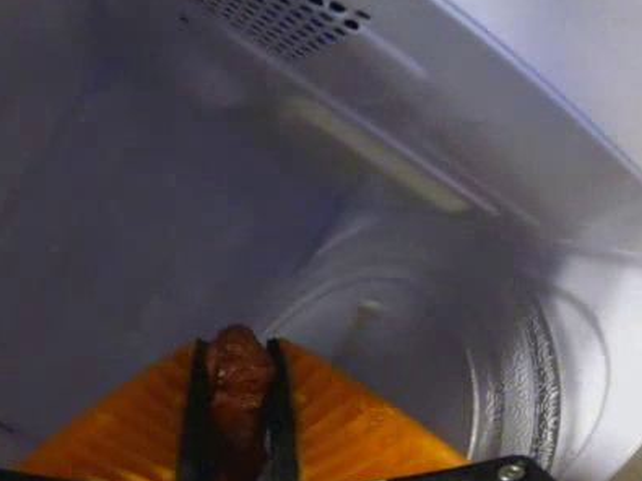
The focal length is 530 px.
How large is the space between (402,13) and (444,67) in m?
0.01

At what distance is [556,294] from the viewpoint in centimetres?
15.4

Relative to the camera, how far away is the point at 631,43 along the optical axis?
0.07 m

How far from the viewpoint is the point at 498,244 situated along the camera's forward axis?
0.18m

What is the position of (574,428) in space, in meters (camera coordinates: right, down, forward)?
(0.075, 0.067, 0.129)

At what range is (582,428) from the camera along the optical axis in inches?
5.01

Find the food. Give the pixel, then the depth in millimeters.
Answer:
(236, 385), 118 millimeters

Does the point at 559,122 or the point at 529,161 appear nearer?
the point at 559,122

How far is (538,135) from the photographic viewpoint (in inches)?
3.35

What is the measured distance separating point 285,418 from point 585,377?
0.09 meters

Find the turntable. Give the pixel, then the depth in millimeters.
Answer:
(439, 337), 192 millimeters

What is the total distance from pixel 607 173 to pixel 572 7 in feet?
0.12

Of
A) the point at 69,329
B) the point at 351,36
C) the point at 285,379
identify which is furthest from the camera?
the point at 69,329

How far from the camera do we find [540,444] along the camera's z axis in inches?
5.20

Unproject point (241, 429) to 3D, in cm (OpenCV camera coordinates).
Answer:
(-1.6, 5.0, 10.9)

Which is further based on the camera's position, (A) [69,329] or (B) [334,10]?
(A) [69,329]

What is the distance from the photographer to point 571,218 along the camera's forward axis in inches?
4.80

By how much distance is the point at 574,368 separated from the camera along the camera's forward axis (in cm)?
13.8

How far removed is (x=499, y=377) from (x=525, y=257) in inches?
1.83
